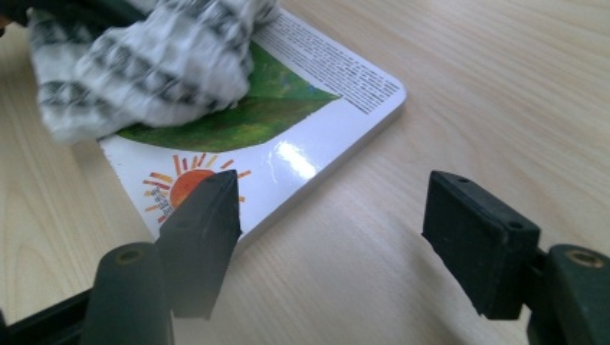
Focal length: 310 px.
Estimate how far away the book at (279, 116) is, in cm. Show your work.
True span ≈ 12.6 cm
Edge pixels: (141, 215), (361, 58)
Span in pixels = √((361 − 141)² + (215 − 58)²) = 270 px
Distance = focal length × true span / span in pixels = 310 × 12.6 / 270 = 14.5 cm
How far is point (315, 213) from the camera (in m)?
0.132
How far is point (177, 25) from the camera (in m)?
0.117
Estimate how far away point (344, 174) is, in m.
0.139
